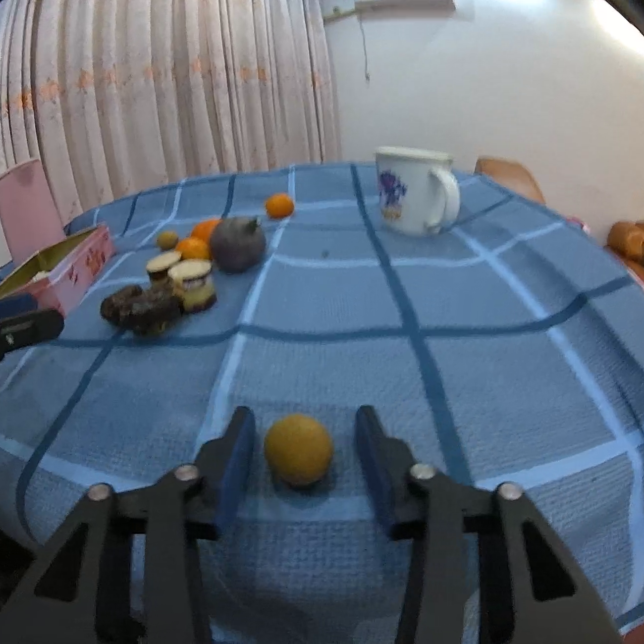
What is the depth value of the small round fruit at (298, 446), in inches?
Depth: 3.9 inches.

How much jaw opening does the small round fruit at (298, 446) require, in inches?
I'd put it at 1.0 inches.

